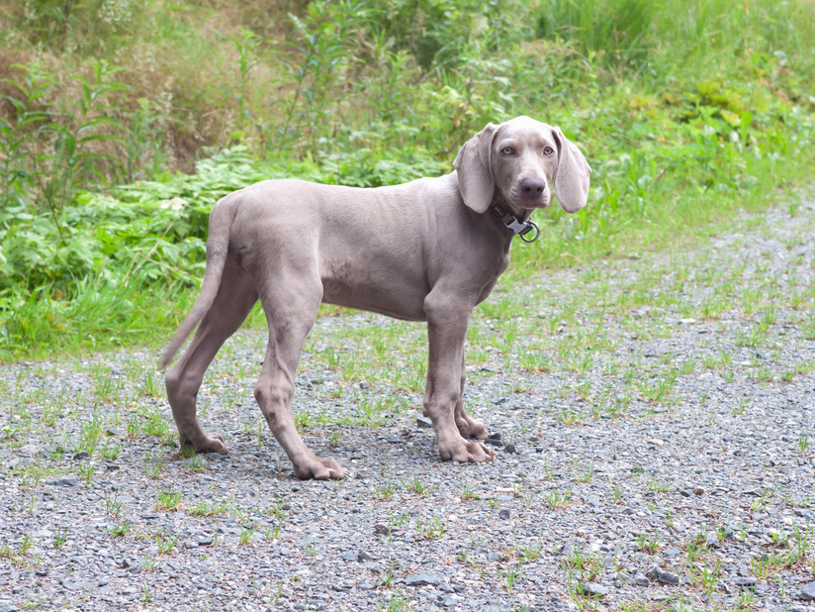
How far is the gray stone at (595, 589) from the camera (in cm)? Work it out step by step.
Edge pixels: (581, 589), (608, 590)
Actual span ≈ 8.7 cm
Span in the image = √((608 - 581)² + (590 - 589)²) = 27 px
Focal length ≈ 930 px
Distance from the camera = focal length × actual span / span in the image = 930 × 8.7 / 27 = 299.7 cm
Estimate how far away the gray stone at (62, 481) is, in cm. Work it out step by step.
Edge pixels: (49, 481), (78, 481)
Actual span ≈ 11.7 cm
Span in the image = 78 - 49 = 29 px
Distance from the camera = focal length × actual span / span in the image = 930 × 11.7 / 29 = 375.2 cm
